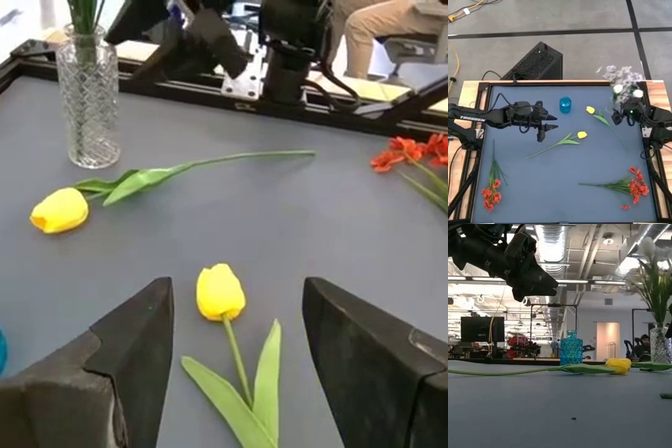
Q: Along the approach axis only, how far from the fingertips to the yellow tulip at column 222, row 292 (centimetres)? Round it.
A: 16
